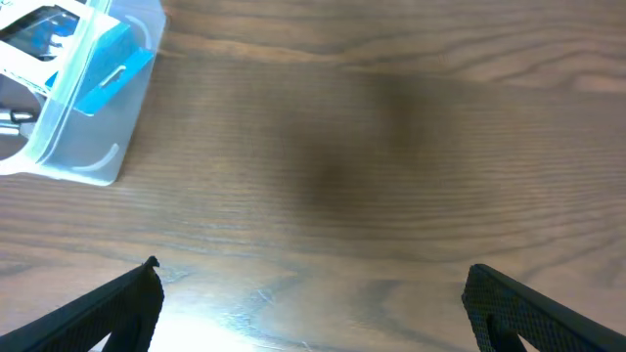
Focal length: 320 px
Work out where to send the fingers, relative to themselves, to reach the blue-and-white precision screwdriver box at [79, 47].
Left by 12.9 centimeters, up by 6.3 centimeters and forward by 11.5 centimeters

